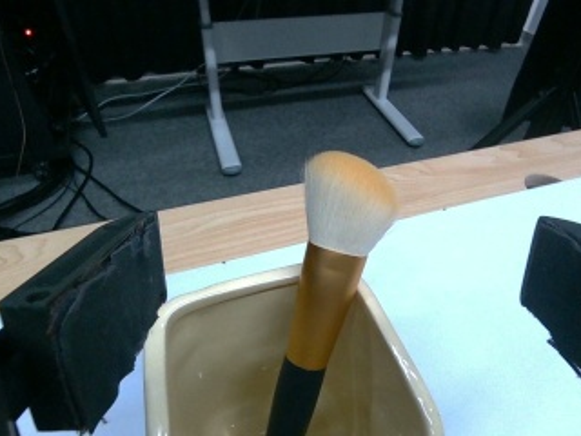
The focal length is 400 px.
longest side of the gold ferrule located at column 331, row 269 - 4.4 centimeters
